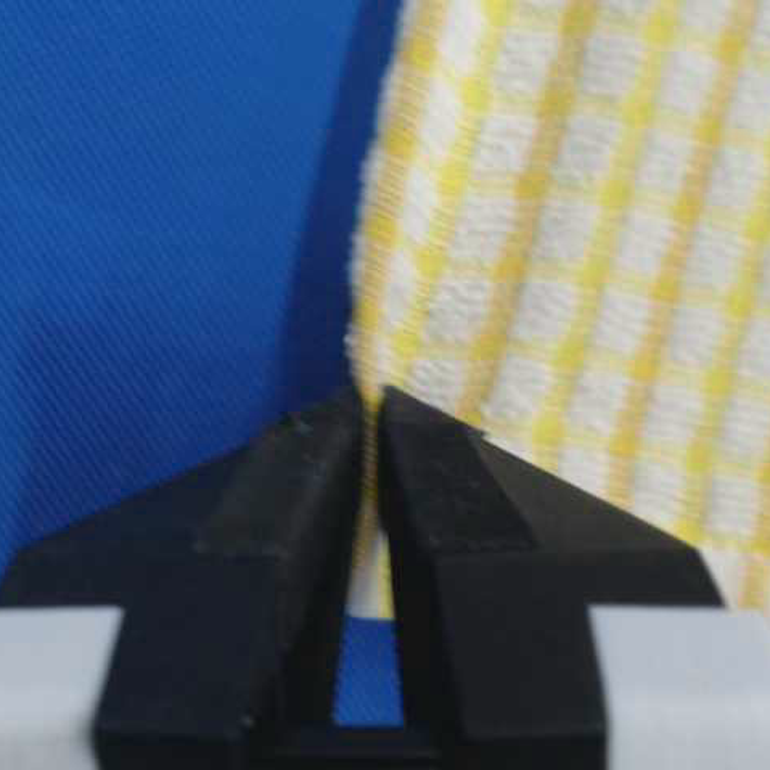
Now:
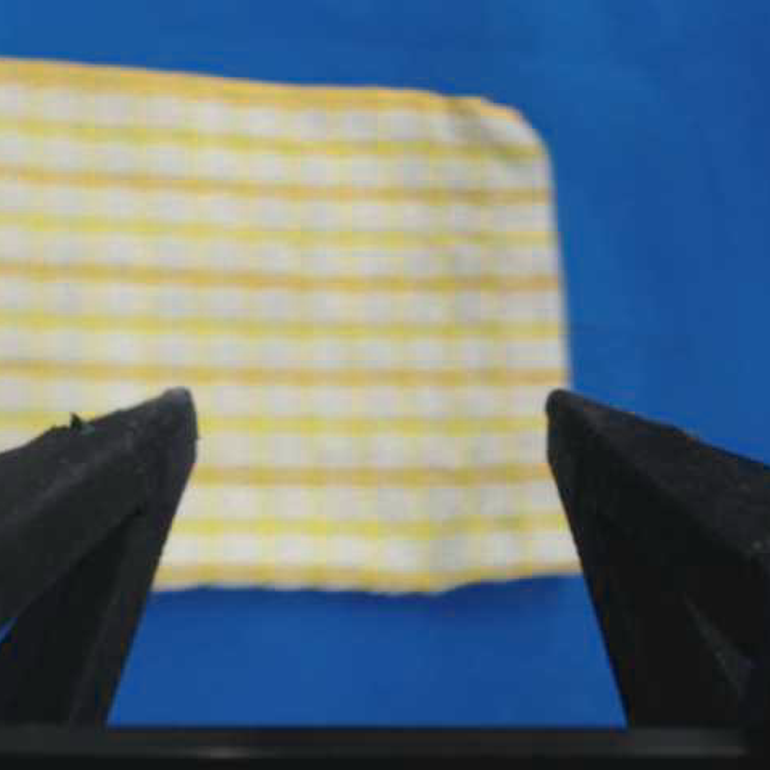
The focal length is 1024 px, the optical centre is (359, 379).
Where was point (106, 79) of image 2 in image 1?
out of view
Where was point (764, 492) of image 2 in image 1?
on the gripper
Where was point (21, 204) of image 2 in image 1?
out of view
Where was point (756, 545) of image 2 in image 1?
on the gripper
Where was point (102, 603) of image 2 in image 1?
on the gripper
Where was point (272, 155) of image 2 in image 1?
out of view
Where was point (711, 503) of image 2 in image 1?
on the gripper
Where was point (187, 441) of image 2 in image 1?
on the gripper
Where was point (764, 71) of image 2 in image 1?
out of view
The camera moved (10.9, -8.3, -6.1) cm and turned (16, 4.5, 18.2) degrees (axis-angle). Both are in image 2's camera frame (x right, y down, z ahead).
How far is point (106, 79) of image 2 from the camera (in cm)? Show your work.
In image 1: out of view, so can't triangulate
Depth ~ 27.5 cm
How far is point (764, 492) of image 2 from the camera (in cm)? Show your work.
In image 1: it moves with the camera, so can't triangulate
Depth ~ 11.0 cm
